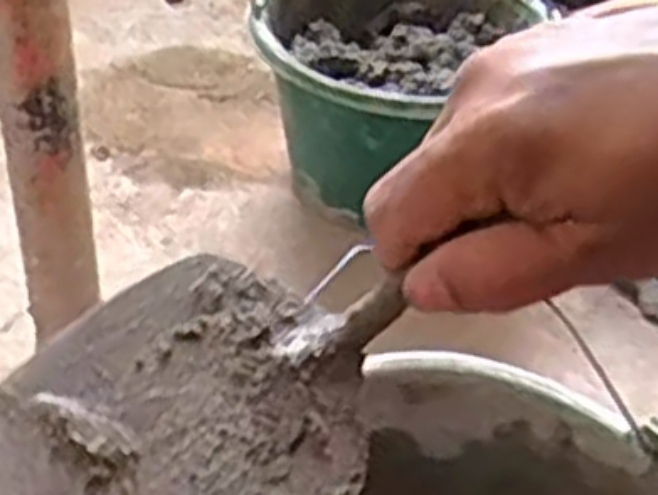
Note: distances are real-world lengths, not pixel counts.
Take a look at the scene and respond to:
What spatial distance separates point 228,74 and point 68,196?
24.58 inches

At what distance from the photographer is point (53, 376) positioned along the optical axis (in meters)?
0.310

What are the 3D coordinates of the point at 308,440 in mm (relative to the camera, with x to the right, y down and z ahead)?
(-6, 57, 332)

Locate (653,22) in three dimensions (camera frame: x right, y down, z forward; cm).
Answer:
(8.9, -6.2, 31.2)

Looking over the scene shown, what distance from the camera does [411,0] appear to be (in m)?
1.029

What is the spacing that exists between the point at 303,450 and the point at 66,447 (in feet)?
0.234

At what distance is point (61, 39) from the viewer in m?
0.522

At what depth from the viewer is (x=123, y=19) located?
1.251 m

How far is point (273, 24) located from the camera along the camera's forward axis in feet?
3.054

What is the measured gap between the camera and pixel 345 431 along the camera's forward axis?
0.339 meters

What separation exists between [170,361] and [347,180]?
624 millimetres

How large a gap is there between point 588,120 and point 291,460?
5.03 inches

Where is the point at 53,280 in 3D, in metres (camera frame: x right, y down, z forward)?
(-0.155, 0.019, 0.608)

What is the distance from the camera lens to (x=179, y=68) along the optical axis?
117.1cm

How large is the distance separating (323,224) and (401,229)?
0.663 meters

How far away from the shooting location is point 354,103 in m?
0.853

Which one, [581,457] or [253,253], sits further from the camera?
[253,253]

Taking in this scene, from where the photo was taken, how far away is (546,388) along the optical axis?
61.5 centimetres

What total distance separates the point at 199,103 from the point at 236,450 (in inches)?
33.03
